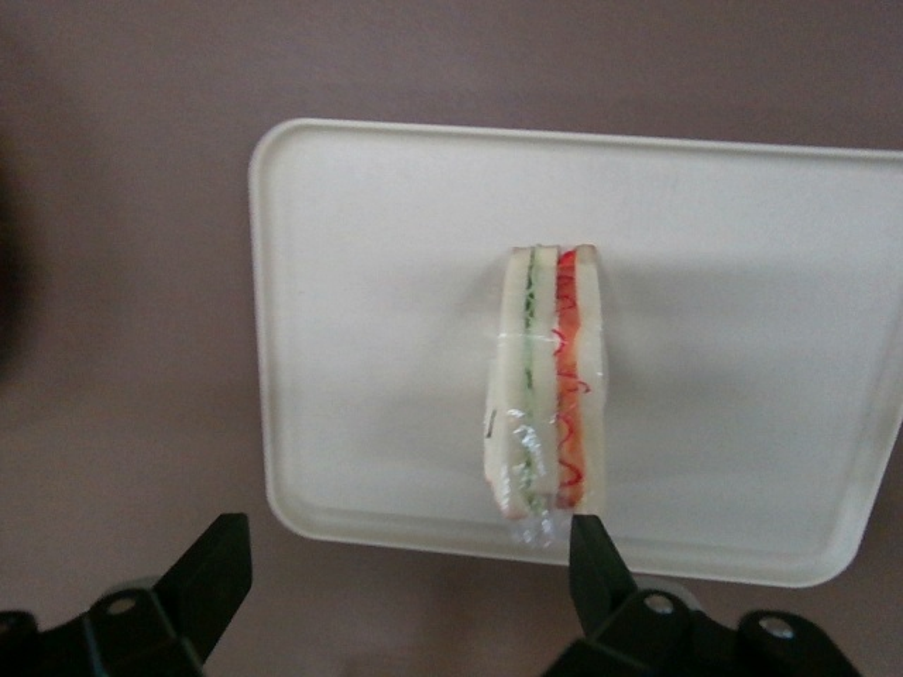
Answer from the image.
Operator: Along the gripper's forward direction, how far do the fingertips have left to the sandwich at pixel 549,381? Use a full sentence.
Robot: The forward distance from the fingertips along the gripper's pointing direction to the sandwich at pixel 549,381 is 89 millimeters.
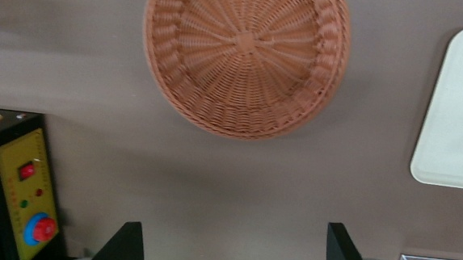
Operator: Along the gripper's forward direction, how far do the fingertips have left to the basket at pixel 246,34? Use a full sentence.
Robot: The forward distance from the fingertips along the gripper's pointing direction to the basket at pixel 246,34 is 346 millimeters.
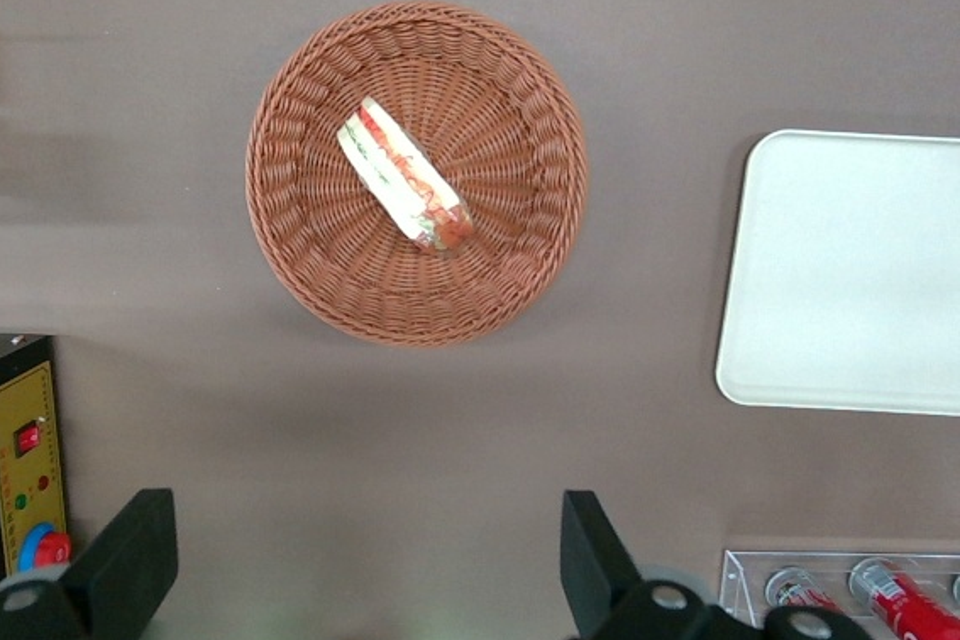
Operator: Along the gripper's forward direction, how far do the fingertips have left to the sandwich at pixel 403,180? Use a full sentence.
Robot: The forward distance from the fingertips along the gripper's pointing direction to the sandwich at pixel 403,180 is 369 millimeters.
